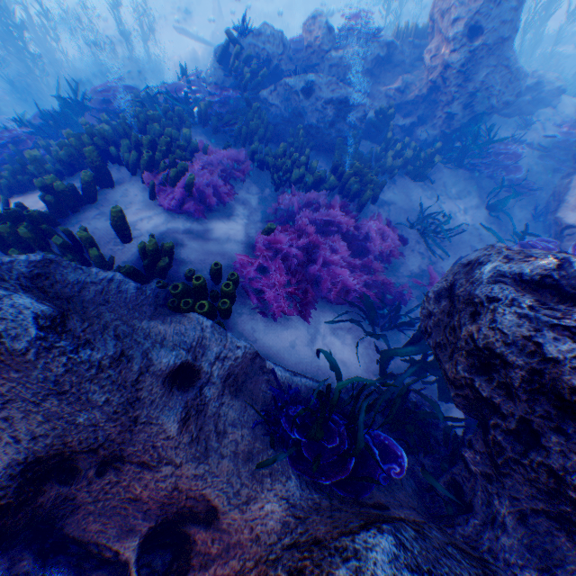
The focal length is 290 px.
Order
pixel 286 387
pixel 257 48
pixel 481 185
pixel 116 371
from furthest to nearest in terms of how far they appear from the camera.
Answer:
pixel 481 185 > pixel 257 48 > pixel 286 387 > pixel 116 371

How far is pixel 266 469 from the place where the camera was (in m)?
2.83

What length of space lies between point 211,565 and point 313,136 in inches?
330

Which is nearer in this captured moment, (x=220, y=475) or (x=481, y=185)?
(x=220, y=475)

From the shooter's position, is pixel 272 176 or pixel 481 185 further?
pixel 481 185

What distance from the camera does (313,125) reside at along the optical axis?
7.50 meters

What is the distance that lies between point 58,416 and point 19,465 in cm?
38

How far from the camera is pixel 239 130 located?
7.21m

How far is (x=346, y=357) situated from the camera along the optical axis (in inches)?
182

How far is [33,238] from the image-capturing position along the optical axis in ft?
12.1

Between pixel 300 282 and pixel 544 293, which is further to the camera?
pixel 300 282

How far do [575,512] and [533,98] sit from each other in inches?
486

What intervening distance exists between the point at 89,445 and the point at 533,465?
3.45 m

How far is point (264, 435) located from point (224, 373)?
79cm

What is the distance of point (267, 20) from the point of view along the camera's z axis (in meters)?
29.7

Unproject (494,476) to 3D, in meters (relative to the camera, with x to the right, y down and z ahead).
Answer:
(1.80, 1.64, 2.51)

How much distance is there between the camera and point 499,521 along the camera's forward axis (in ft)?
7.89

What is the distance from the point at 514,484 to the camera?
7.55 feet

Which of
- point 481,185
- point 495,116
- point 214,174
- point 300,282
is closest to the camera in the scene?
point 300,282

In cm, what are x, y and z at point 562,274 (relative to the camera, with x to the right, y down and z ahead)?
(236, -12, 248)

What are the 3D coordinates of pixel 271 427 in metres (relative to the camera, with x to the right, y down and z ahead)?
(-0.18, 1.48, 3.06)

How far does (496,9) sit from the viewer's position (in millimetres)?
6863

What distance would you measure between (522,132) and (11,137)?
14.2 m
